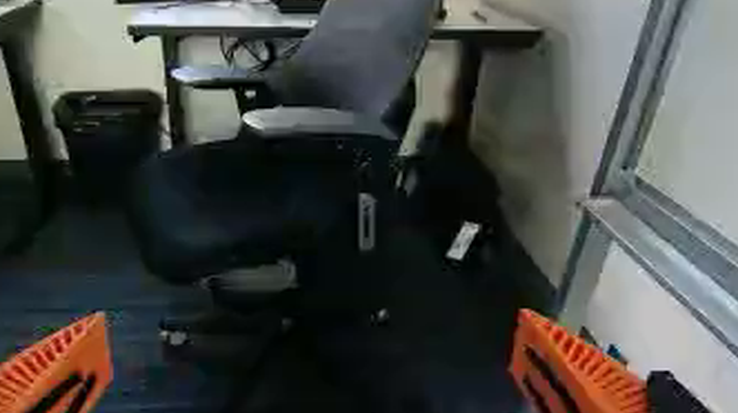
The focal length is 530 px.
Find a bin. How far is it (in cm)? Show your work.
Pixel: (110, 140)
Endpoints: (108, 92), (112, 201)
Span in pixels = sqrt((112 - 108)^2 + (201 - 92)^2) = 109 px
Physical span: about 42.3 cm
Depth = focal length * physical span / span in pixels = 530 * 42.3 / 109 = 205.7 cm
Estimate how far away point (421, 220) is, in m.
2.070
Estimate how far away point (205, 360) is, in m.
1.401
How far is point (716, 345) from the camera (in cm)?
101.5
